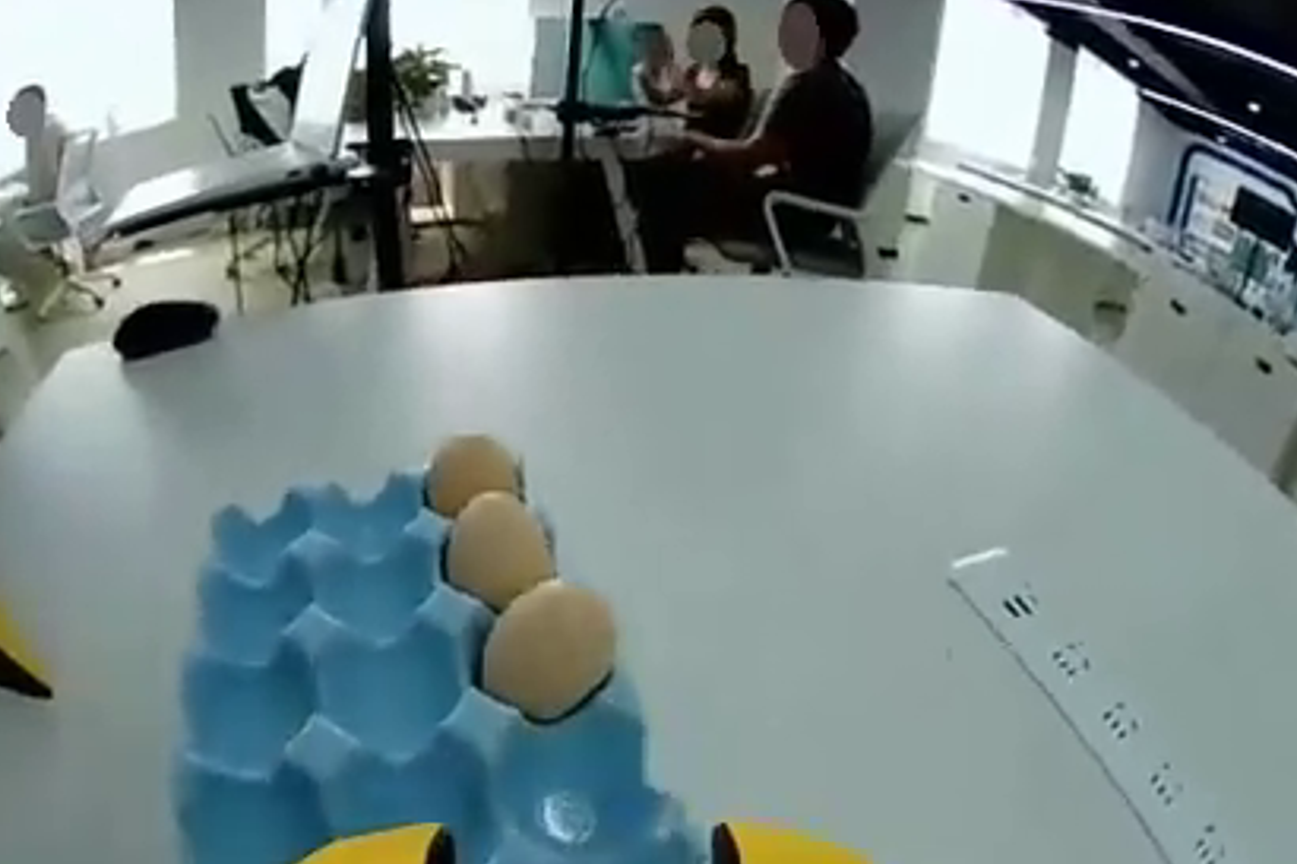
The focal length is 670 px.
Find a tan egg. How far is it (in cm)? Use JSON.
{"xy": [552, 650], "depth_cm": 19.9}
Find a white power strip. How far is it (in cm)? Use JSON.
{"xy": [1036, 634], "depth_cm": 27.4}
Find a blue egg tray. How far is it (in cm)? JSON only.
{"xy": [340, 716], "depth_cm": 19.0}
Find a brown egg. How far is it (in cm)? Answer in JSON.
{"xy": [495, 558], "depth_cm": 23.4}
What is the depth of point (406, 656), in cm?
21.4
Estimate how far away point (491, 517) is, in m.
0.241
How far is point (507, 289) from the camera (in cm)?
59.4
